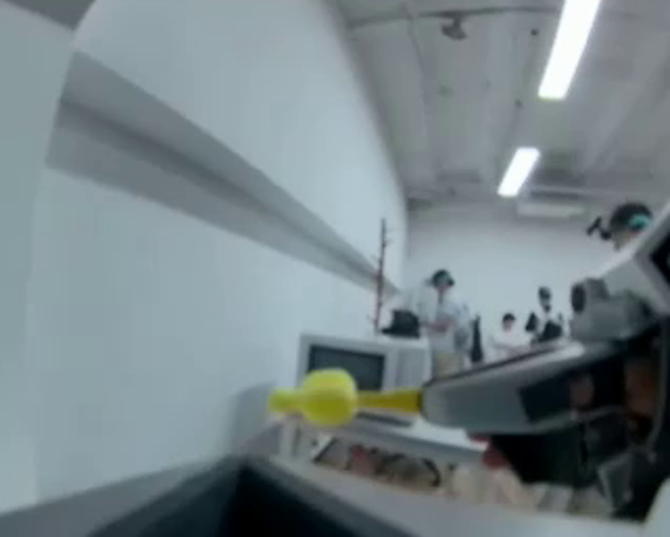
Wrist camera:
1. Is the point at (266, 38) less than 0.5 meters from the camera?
no
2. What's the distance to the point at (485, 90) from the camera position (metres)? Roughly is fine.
The point at (485, 90) sits about 3.2 meters away.
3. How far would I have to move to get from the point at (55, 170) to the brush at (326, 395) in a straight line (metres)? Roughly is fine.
Roughly 0.6 meters in a straight line.
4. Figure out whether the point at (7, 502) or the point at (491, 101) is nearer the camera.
Should be the point at (7, 502).
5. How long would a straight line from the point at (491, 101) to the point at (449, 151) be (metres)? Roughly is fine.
Approximately 1.1 meters.
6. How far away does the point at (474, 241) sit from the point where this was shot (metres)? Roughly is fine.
It's about 5.4 meters away.
